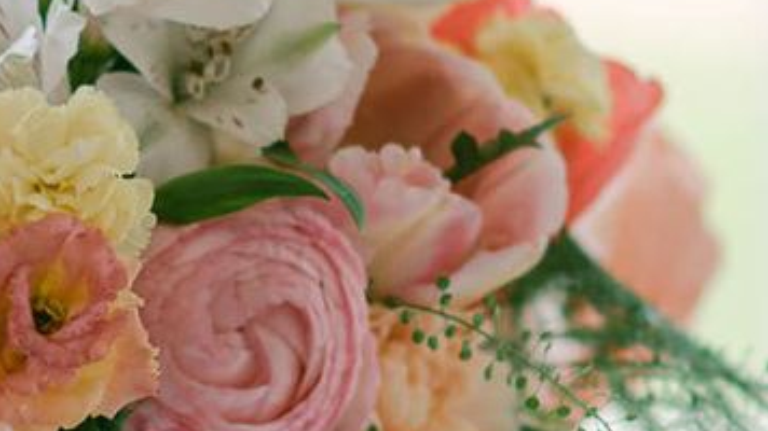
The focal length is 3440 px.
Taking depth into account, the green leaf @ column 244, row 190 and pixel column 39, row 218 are 6.7 centimetres apart.
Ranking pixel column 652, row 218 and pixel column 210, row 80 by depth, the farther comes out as pixel column 652, row 218.
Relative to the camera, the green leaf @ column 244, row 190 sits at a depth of 75.7 centimetres.
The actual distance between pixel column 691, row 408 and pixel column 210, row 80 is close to 14.5 centimetres.
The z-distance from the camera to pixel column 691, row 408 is 81.1 centimetres.
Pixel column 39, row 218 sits 70.8 centimetres from the camera.
